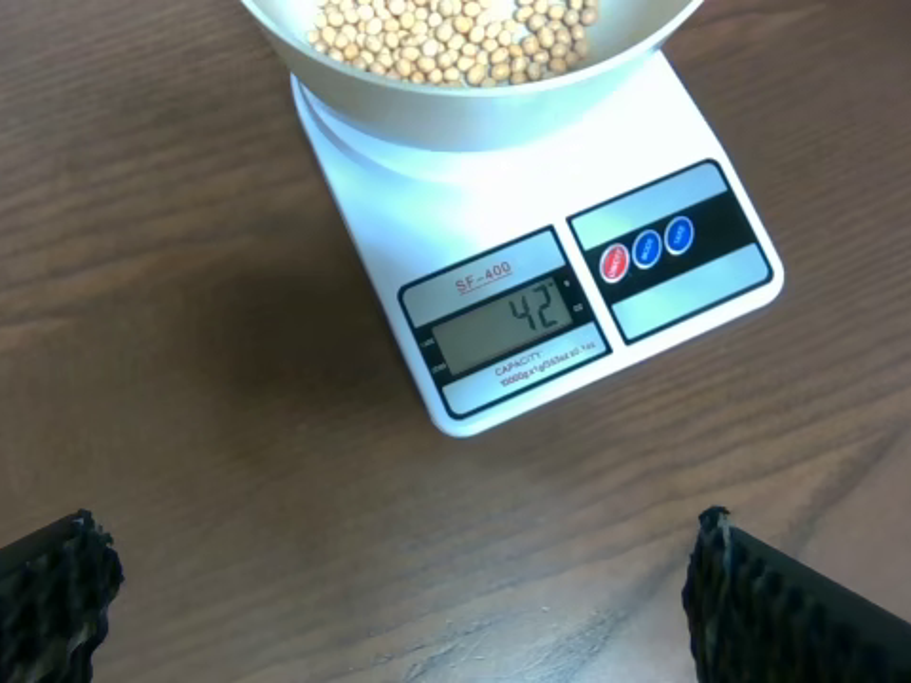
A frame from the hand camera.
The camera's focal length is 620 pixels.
How far are the fingers' ends from the blue TARE button at column 680, row 230, in meters? Just the number.
Answer: 0.20
Follow the gripper's pointing line: does it get within 0.03 m of the grey display at column 520, row 315? Yes or no?
Answer: No
how much further forward from the jaw tips to the grey display at column 520, row 315
I need it in meters. Just the number.
Answer: 0.15
Determine whether the scale at column 562, row 249 is positioned to the right of the gripper in the frame. Yes or no?
Answer: Yes
How far in front of the tool tip does the scale at column 562, row 249 sit along the gripper's pointing direction, ignoring sideways offset, in meters? Just the number.
Answer: 0.16
